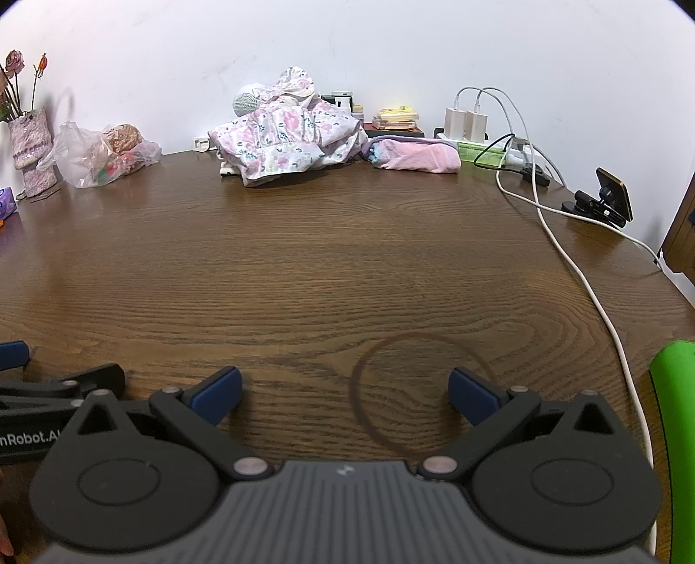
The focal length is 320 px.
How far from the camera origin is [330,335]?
0.18 meters

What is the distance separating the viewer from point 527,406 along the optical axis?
7.5 centimetres

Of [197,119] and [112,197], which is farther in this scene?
[197,119]

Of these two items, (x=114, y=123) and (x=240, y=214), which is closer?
(x=240, y=214)

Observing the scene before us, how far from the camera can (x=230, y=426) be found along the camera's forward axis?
0.446ft

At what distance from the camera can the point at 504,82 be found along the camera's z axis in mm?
517

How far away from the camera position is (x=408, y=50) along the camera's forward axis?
0.50m

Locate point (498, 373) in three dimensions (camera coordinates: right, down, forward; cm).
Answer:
(8.2, 4.3, 16.1)

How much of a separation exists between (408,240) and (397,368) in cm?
14.0

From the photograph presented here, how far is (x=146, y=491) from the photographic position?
42 mm

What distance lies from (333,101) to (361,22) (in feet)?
0.64

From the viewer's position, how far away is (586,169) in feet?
1.98

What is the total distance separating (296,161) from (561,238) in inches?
12.49

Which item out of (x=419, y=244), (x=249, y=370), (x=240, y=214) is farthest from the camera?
(x=240, y=214)

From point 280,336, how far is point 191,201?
269mm

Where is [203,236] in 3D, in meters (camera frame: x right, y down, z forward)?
(-0.136, -0.055, 0.281)

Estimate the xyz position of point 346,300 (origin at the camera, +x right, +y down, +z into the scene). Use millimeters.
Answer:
(-2, 3, 210)

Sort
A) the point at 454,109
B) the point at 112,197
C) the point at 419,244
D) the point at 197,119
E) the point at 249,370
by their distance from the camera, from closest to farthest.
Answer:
the point at 249,370
the point at 419,244
the point at 112,197
the point at 454,109
the point at 197,119

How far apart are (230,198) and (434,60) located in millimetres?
498

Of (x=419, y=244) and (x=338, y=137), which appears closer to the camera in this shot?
(x=419, y=244)

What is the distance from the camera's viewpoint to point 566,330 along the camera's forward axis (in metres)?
0.19

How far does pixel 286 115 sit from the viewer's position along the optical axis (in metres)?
0.36

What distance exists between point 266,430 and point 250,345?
0.06 metres
